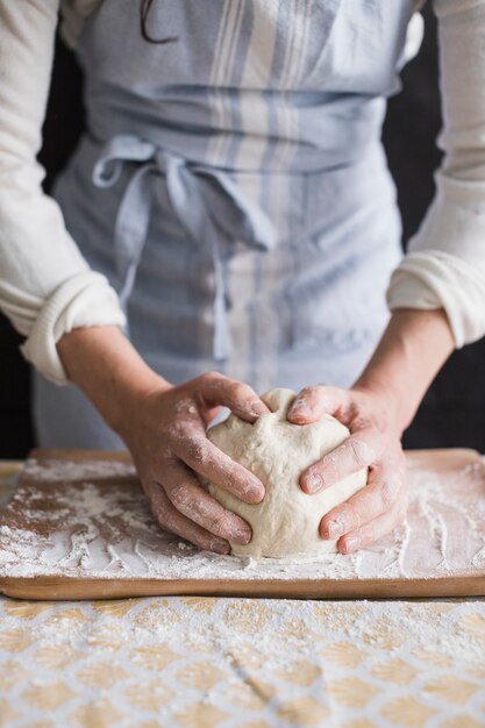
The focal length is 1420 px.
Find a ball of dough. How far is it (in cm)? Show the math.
Pixel: (282, 479)
Edge pixels: (270, 392), (297, 557)
Apparent size = sqrt((297 - 270)^2 + (557 - 392)^2) = 167 px
Real size: about 15.8 cm
Depth = focal length * real size / apparent size = 1420 * 15.8 / 167 = 134.3 cm
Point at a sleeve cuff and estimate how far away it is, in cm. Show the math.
Pixel: (69, 316)
Edge pixels: (31, 363), (106, 278)
Apparent size = sqrt((106 - 31)^2 + (363 - 278)^2) = 113 px
Real size: about 11.6 cm
Depth = focal length * real size / apparent size = 1420 * 11.6 / 113 = 145.8 cm
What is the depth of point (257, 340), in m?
1.72
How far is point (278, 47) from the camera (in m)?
1.47
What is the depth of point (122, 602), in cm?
126.6
